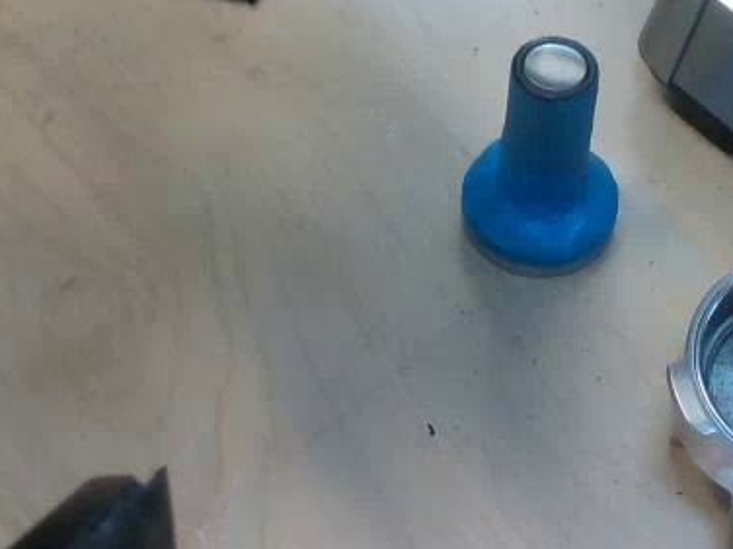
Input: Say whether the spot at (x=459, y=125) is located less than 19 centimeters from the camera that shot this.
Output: No
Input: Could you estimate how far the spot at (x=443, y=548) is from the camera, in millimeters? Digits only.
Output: 330
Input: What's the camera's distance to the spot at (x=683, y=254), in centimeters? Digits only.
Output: 37.9
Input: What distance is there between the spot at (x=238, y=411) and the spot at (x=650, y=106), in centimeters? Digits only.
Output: 17.9
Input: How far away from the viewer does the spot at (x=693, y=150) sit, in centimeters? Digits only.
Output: 40.2
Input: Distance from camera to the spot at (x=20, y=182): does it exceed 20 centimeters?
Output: Yes
